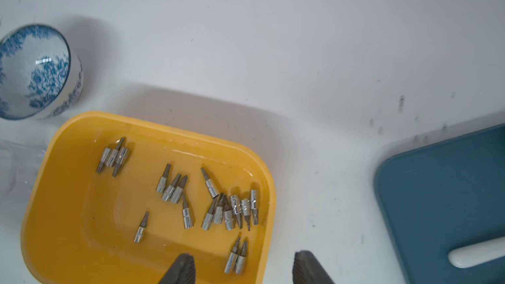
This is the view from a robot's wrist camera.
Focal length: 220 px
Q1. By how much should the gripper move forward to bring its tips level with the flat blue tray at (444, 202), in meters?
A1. 0.125 m in the pointing direction.

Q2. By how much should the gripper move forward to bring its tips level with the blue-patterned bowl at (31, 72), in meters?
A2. 0.244 m in the pointing direction.

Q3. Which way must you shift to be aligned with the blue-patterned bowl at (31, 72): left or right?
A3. It's left for the blue-patterned bowl at (31, 72).

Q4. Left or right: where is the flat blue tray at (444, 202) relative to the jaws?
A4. Confirmed: right.

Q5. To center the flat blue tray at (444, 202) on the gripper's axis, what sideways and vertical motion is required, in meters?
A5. The gripper should go 0.239 m to the right and 0.085 m down.

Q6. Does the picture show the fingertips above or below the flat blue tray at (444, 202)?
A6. The fingertips appear below the flat blue tray at (444, 202) in the picture.

